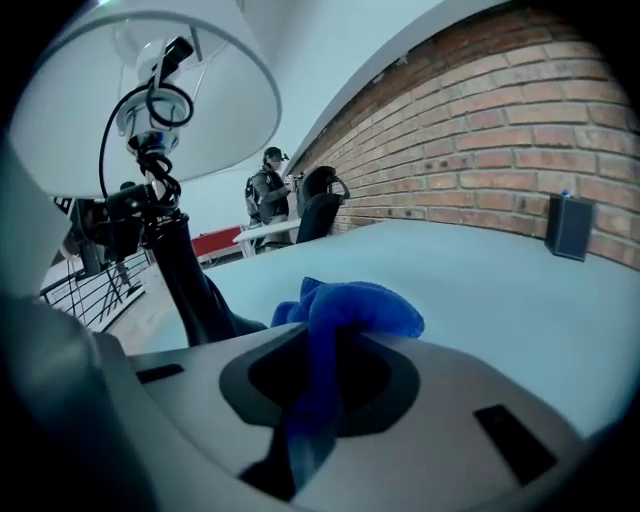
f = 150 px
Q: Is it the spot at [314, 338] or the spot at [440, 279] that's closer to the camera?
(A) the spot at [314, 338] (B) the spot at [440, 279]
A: A
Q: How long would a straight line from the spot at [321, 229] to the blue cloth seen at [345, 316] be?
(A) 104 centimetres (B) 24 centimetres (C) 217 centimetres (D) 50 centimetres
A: D
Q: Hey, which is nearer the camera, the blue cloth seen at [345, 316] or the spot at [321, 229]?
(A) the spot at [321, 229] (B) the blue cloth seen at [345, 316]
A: B
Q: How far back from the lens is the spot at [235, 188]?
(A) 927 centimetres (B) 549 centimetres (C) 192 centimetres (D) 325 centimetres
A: D
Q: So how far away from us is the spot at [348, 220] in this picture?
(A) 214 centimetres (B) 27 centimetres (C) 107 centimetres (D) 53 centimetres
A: C
